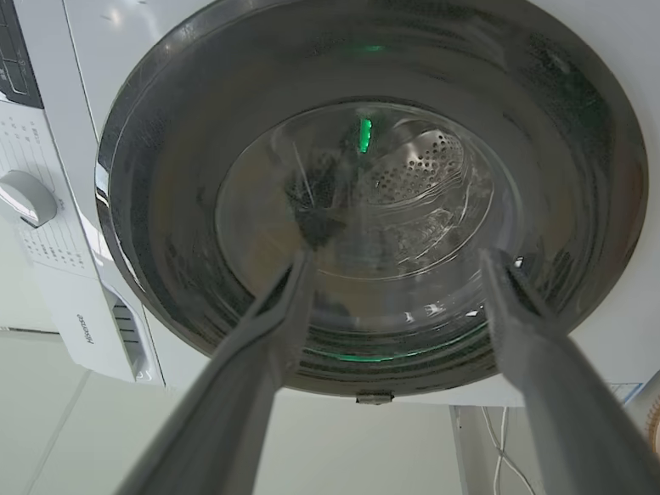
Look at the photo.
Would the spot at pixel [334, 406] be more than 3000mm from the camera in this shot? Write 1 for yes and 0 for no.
0

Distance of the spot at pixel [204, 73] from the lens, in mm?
It's 297mm away.

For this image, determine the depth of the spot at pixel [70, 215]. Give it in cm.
Somewhere near 45.0cm.

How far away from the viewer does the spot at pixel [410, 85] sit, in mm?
I'd say 308mm.

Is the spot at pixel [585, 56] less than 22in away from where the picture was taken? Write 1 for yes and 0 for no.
1

